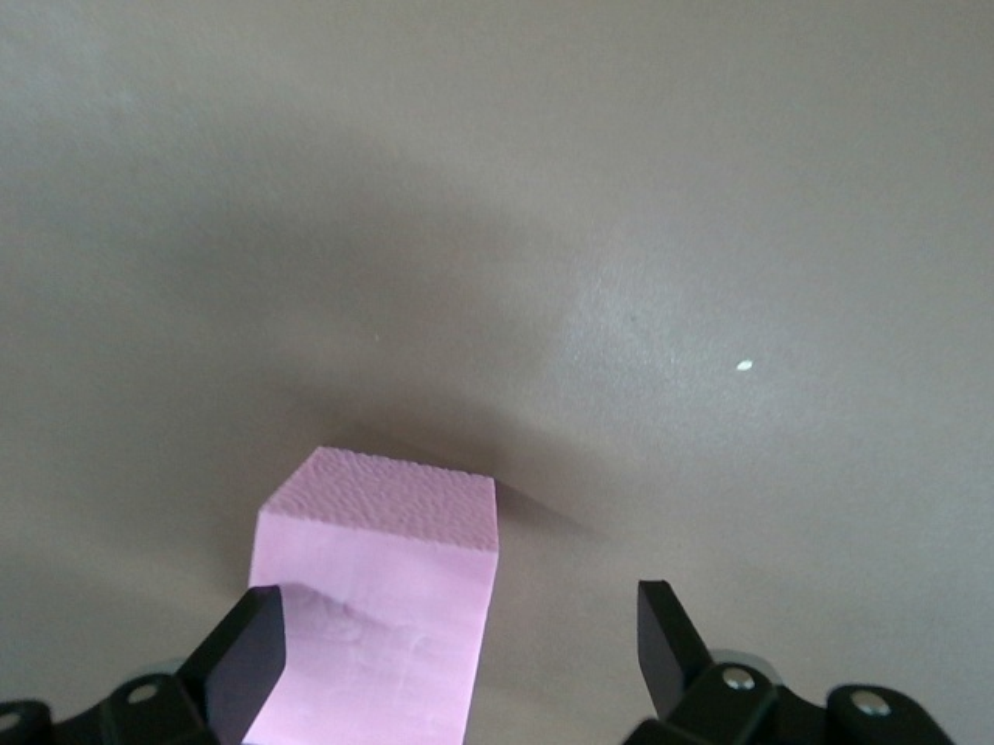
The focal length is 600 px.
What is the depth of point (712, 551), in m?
0.210
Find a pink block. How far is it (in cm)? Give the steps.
Location: (378, 547)
Opposite edges: (284, 596), (487, 602)
Size in the image = √((487 − 284)² + (602 − 596)²) = 203 px
Actual size ≈ 5.0 cm
Distance = focal length × actual size / size in the image = 600 × 5.0 / 203 = 14.8 cm
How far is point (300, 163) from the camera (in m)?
0.185
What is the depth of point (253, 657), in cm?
13.3
